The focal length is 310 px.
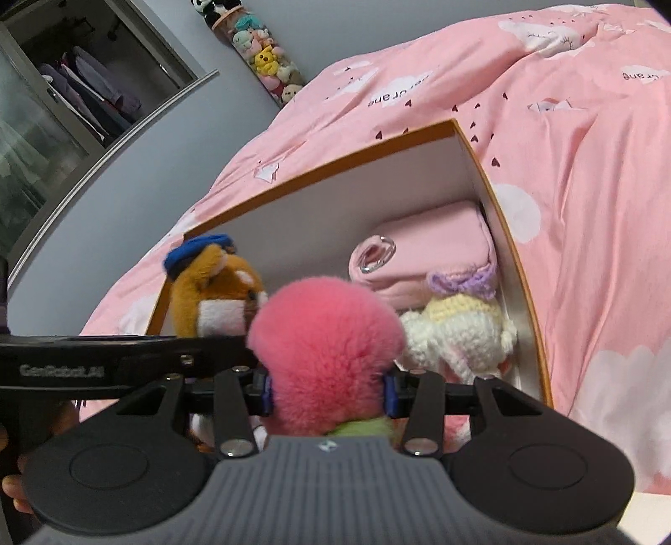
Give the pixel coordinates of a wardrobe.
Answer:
(63, 105)

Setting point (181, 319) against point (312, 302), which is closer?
point (312, 302)

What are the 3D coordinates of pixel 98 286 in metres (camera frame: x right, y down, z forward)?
(-1.034, 0.023, 1.119)

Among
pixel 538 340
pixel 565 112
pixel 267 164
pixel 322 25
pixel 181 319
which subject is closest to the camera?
pixel 538 340

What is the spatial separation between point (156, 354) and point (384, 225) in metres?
0.228

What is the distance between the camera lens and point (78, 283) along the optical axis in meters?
1.040

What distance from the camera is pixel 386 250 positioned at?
0.845 feet

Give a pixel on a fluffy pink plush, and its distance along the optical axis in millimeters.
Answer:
(327,344), 105 millimeters

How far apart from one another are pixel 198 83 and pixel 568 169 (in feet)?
6.488

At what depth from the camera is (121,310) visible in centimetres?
38.0

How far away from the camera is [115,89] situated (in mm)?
1588

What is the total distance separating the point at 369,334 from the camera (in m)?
0.108

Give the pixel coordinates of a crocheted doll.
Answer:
[461,331]

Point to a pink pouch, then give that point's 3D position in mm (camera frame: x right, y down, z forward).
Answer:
(433, 243), at (78, -29, 232)

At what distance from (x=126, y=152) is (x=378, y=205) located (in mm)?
1512

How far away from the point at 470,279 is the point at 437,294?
2.3 centimetres

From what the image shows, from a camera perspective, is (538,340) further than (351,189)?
No

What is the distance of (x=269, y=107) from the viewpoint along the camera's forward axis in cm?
196.7

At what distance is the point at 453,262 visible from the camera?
0.675 ft

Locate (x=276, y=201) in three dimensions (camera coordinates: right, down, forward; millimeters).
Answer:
(-50, -74, 281)

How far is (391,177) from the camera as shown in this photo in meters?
0.247
